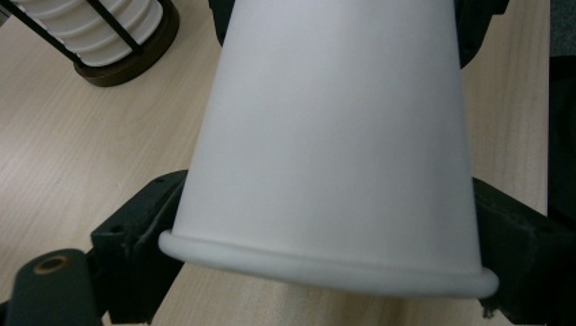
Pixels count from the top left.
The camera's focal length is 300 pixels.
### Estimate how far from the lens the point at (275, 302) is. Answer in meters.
Roughly 0.141 m

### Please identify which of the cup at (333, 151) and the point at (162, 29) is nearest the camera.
The cup at (333, 151)

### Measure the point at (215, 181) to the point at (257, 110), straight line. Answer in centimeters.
Roughly 1.8 cm

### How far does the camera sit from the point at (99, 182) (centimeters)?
Roughly 21.0 cm

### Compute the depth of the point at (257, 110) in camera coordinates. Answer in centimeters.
Roughly 6.3 cm

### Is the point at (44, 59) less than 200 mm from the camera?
Nope

